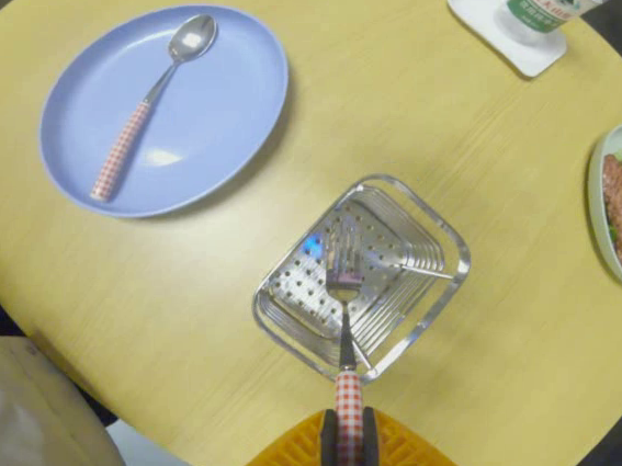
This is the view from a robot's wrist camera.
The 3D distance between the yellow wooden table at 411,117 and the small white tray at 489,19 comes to 19 cm.
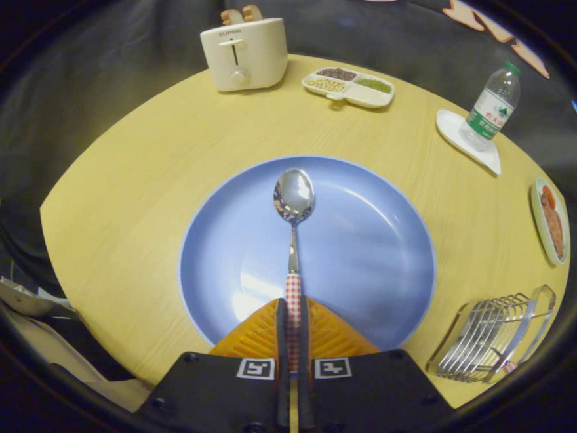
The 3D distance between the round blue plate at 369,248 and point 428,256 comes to 5 cm.
